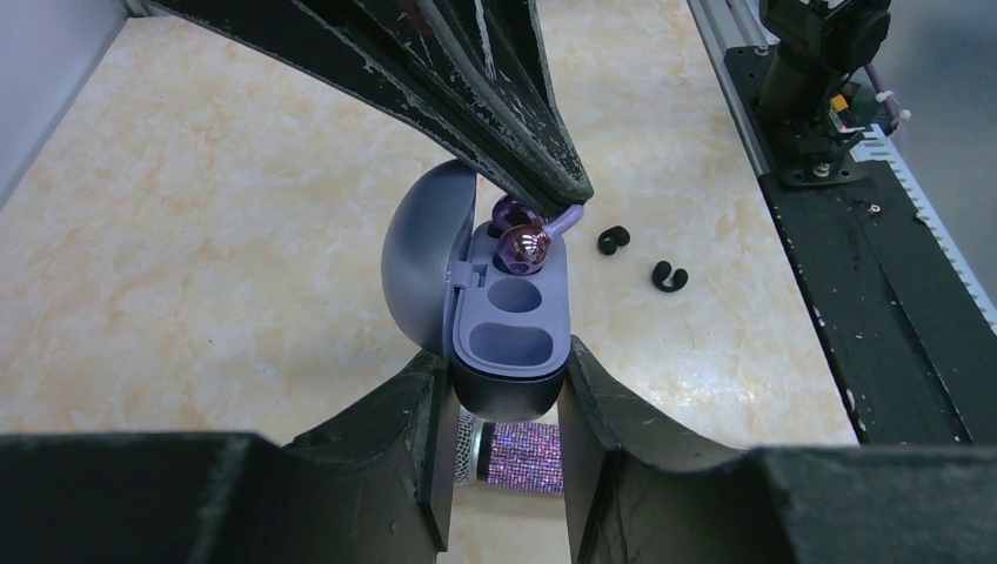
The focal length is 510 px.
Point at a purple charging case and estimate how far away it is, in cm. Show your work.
Pixel: (482, 316)
Edges: (388, 228), (566, 362)
Apparent span = √((566 − 388)² + (362 − 228)²) = 223 px
Real span ≈ 5.0 cm
Depth = focal length × real span ÷ apparent span = 510 × 5.0 ÷ 223 = 11.4 cm
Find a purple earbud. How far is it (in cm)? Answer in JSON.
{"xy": [524, 241], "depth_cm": 12.8}
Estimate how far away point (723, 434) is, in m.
0.34
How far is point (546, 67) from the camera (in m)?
0.14
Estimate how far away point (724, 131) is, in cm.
48.8
